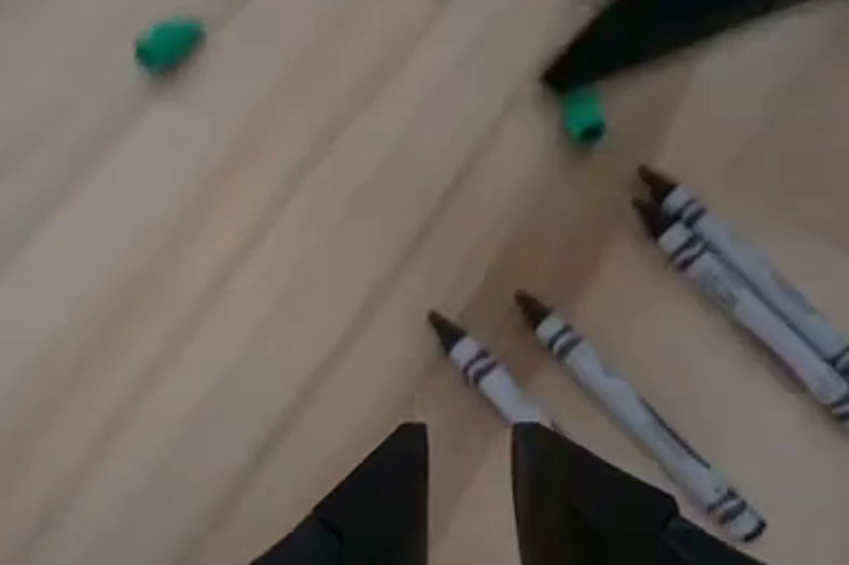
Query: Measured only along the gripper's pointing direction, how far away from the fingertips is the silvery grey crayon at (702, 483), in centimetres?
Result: 6.9 centimetres
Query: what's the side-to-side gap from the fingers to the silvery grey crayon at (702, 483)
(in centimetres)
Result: Right: 6.6 centimetres
